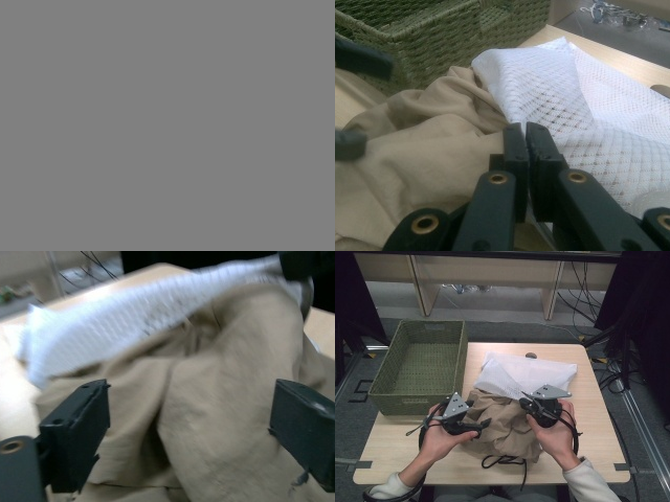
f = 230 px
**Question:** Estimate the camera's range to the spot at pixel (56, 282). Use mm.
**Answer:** 1503 millimetres

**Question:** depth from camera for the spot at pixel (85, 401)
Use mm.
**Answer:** 74 millimetres

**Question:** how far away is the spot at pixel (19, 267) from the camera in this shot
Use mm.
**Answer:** 1327 millimetres

